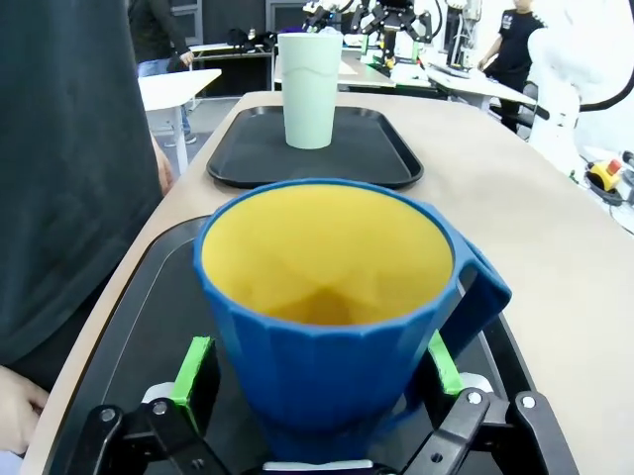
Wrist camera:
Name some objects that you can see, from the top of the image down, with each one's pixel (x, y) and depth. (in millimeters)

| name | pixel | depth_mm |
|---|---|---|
| white table | [223, 50] | 3766 |
| light green cup | [309, 62] | 416 |
| white table | [352, 71] | 1837 |
| white table | [477, 90] | 1665 |
| white table | [163, 95] | 894 |
| black tray | [254, 151] | 477 |
| white table | [567, 264] | 290 |
| black tray | [149, 333] | 213 |

